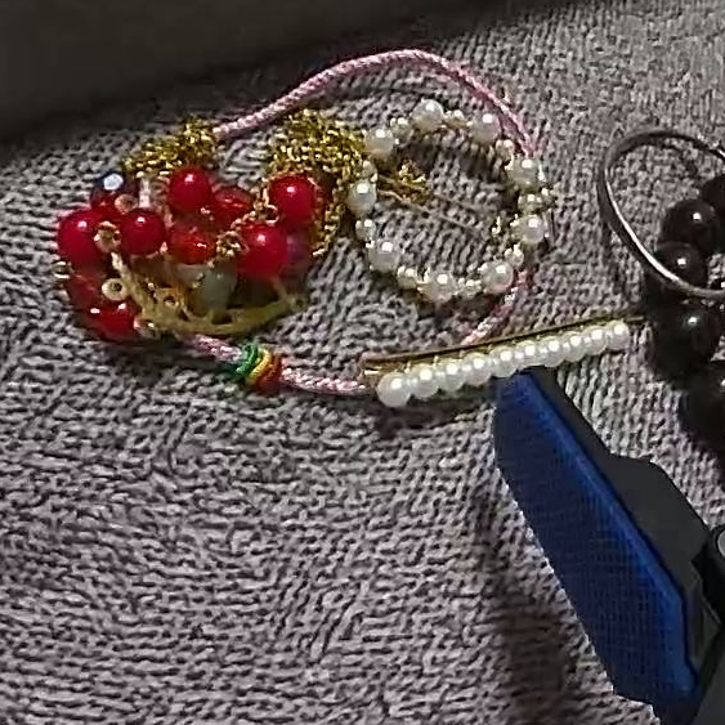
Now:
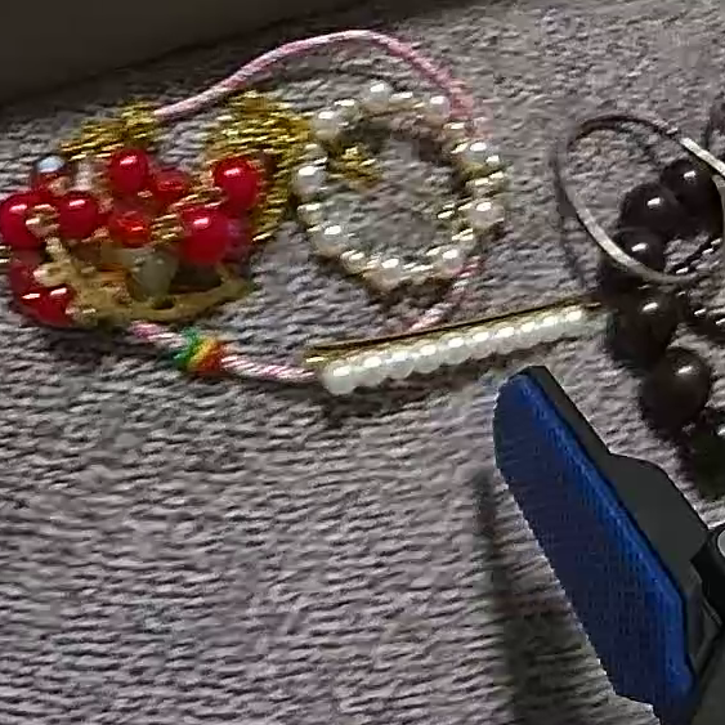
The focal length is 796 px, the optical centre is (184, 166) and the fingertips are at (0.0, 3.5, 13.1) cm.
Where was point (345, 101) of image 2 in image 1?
[398, 119]
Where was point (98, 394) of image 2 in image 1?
[159, 406]
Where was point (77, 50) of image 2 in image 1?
[133, 69]
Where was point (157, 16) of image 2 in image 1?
[214, 36]
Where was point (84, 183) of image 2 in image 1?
[146, 200]
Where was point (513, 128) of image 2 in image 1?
[560, 144]
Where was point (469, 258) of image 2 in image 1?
[518, 273]
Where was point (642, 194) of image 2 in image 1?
[684, 209]
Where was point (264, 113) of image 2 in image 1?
[320, 132]
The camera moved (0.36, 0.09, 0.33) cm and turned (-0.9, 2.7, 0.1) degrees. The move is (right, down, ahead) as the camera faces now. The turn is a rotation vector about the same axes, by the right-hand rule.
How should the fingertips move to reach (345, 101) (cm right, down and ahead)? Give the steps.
Same point in image 1: (398, 119)
Lens distortion: too large to triangulate
Depth by eye ≈ 15.0 cm
Right of the camera = (x − centre x) × depth / focal length = (345 − 184) × 15.0 / 796 = 3.0 cm
Down from the camera = (y − centre y) × depth / focal length = (101 − 166) × 15.0 / 796 = -1.2 cm
From the fingertips = (right, down, depth) − fingertips = (3.0, -1.2, 15.0) − (0.0, 3.5, 13.1) = (3.0, -4.7, 1.9) cm
Would closing now pinch that exact spot? no
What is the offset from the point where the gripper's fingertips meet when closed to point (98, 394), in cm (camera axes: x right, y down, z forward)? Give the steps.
Same point in image 1: (159, 406)
Lens distortion: too large to triangulate
Depth by eye ≈ 12.4 cm
Right of the camera ≈ -1.4 cm
Down from the camera ≈ 3.7 cm
From the fingertips = (right, down, depth) − fingertips = (-1.4, 3.7, 12.4) − (0.0, 3.5, 13.1) = (-1.4, 0.2, -0.7) cm
Would closing now pinch that exact spot? yes
